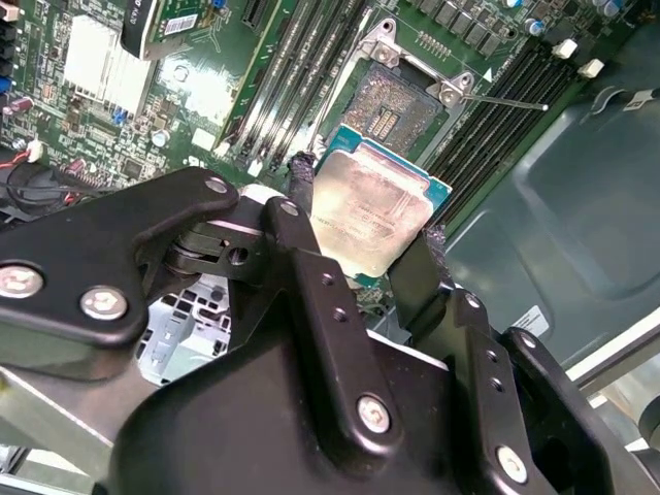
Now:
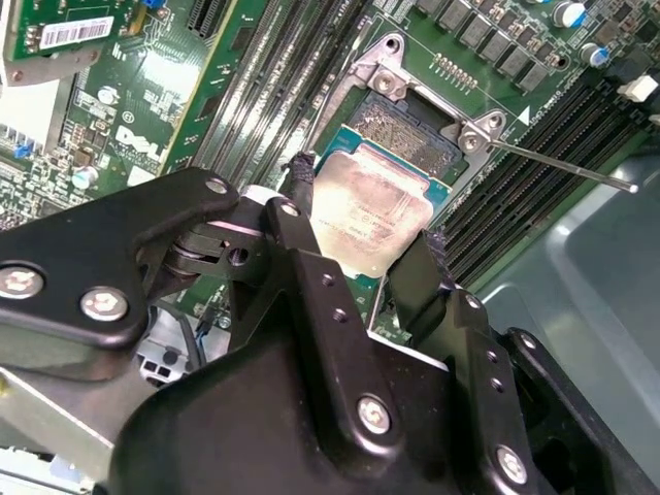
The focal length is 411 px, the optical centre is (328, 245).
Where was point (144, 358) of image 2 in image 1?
[196, 295]
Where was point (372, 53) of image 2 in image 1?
[373, 33]
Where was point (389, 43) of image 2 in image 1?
[385, 25]
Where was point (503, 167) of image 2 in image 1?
[475, 115]
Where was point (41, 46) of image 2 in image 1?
[165, 33]
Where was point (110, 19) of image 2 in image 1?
[195, 15]
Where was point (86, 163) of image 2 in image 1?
[162, 126]
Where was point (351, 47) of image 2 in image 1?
[358, 29]
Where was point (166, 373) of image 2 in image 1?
[215, 307]
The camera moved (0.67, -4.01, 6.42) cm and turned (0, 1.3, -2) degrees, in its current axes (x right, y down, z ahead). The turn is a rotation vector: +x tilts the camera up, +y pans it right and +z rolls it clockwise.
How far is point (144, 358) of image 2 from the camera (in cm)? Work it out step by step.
Match in image 1: (196, 295)
Lens distortion: small
Without the rotation = (196, 295) rotated by (0, -1.3, 2) degrees = (184, 291)
Disparity in y = 291 - 358 = -67 px
Pixels from centre = 291 - 245 = 46 px
Depth = (focal length * move down - pixels from centre * move ahead) / disparity = (411 * (-4.01) - 46 * 6.42) / (-67) = (-1648.11 - 295.32) / (-67) = -1943.43 / (-67) = 29.0 cm
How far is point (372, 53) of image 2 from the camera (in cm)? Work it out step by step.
Match in image 1: (373, 33)
Lens distortion: small
Without the rotation = (373, 33) rotated by (0, -1.3, 2) degrees = (371, 35)
Disparity in y = 35 - 53 = -18 px
Pixels from centre = 35 - 245 = -210 px
Depth = (focal length * move down - pixels from centre * move ahead) / disparity = (411 * (-4.01) - (-210) * 6.42) / (-18) = (-1648.11 - (-1348.2)) / (-18) = -299.91 / (-18) = 16.7 cm
